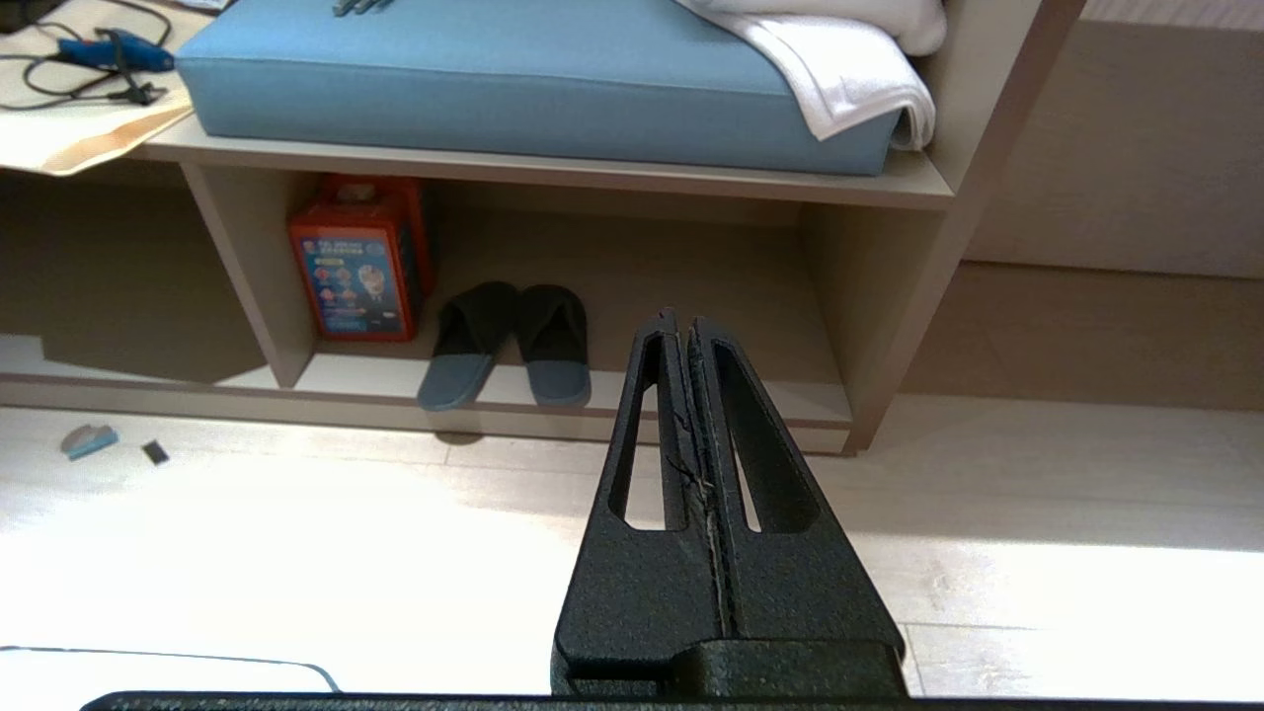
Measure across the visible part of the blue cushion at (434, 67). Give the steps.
Physical size ≈ 58.3 cm
Endpoints: (178, 52), (788, 88)
Apparent size = √((788 − 178)² + (88 − 52)²) = 611 px
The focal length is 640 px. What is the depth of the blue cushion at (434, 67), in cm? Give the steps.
Depth = focal length × physical size ÷ apparent size = 640 × 58.3 ÷ 611 = 61.1 cm
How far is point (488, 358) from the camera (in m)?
0.911
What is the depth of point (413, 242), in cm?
94.4
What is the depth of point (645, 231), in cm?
117.8
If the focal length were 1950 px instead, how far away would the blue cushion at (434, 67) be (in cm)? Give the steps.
Depth = focal length × physical size ÷ apparent size = 1950 × 58.3 ÷ 611 = 186.1 cm
